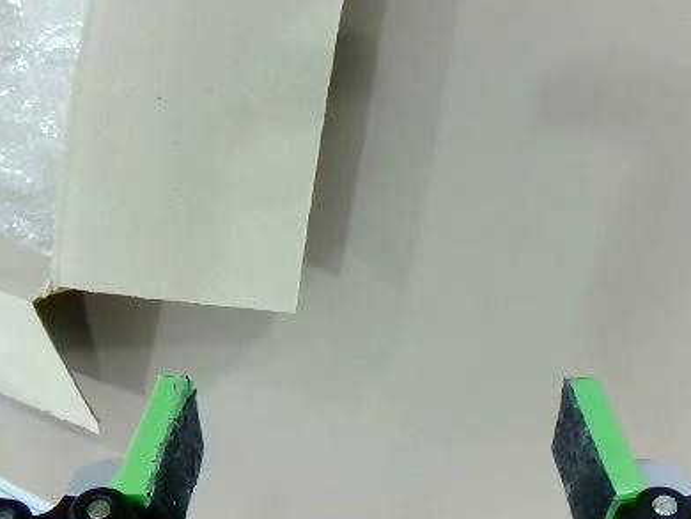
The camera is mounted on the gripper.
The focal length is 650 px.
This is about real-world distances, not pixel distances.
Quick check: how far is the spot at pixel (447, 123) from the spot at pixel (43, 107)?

Somewhere around 27.1 centimetres.

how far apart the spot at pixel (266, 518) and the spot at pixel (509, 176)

Roughly 30.4 centimetres.

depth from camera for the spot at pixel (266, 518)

Roughly 45.8 centimetres.

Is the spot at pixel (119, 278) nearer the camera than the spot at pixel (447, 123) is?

yes

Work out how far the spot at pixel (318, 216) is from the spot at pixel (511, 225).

12.6 centimetres

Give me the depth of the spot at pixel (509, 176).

35.2 centimetres.

